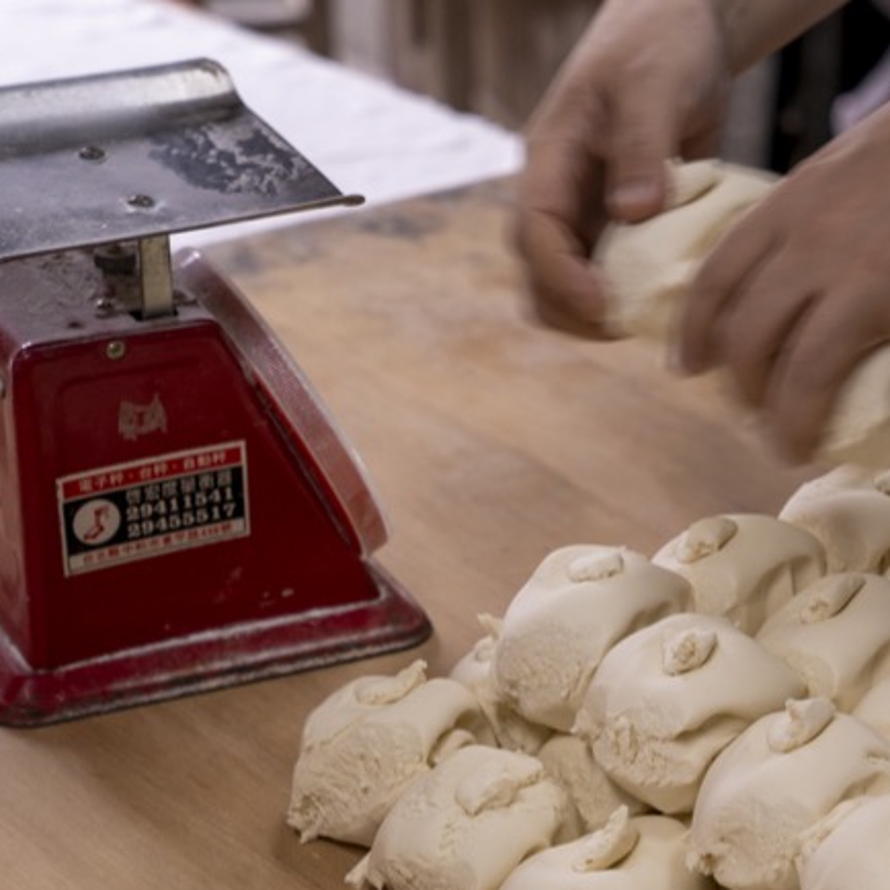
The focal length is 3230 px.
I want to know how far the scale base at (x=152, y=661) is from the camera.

46.4 in.

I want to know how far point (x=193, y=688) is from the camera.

46.5 in.

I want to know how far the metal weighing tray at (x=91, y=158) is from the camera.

44.2 in.

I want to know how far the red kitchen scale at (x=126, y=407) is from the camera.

44.5 in.

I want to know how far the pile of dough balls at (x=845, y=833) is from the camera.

40.1 in.

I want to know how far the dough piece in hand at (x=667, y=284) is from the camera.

43.3 in.

